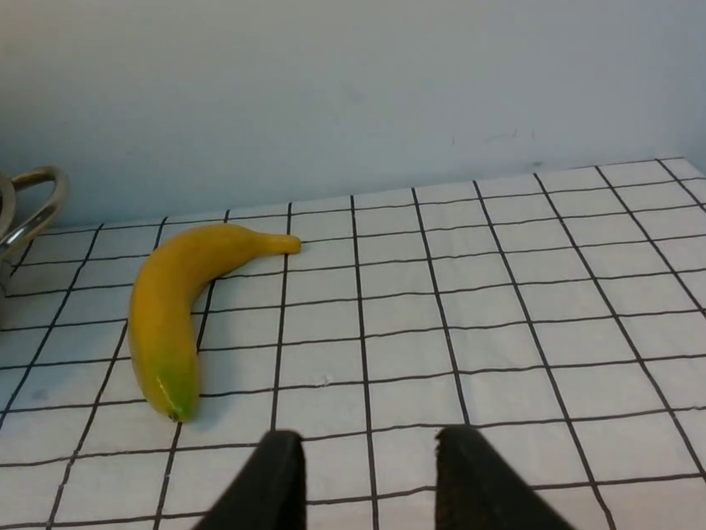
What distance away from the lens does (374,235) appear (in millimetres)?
530

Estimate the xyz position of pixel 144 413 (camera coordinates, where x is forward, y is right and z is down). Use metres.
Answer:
(0.386, -0.107, 0.076)

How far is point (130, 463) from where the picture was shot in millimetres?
355

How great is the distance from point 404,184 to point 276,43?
0.145 metres

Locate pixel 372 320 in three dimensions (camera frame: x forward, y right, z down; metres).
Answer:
(0.439, 0.011, 0.032)

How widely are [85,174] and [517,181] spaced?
0.326 metres

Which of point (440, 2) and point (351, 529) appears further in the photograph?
point (440, 2)

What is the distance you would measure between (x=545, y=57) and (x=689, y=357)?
248mm

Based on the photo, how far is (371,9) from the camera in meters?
0.515

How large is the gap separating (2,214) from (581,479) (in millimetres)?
323

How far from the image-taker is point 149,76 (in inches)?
20.97

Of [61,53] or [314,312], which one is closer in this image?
[314,312]

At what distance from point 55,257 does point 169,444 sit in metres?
0.235

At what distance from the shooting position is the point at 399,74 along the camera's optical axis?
541 mm

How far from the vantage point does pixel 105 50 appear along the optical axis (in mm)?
521

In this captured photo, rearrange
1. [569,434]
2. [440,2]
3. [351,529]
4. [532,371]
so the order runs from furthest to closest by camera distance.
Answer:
[440,2]
[532,371]
[569,434]
[351,529]

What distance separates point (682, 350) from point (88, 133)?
42.0cm

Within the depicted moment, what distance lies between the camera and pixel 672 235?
494 millimetres

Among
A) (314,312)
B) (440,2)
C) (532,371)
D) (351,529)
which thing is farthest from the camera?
(440,2)

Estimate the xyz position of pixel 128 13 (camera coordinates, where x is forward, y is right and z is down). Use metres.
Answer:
(0.508, -0.148, -0.166)

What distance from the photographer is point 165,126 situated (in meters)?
0.554

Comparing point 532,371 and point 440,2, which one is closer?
point 532,371

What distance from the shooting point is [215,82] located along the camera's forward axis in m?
0.538
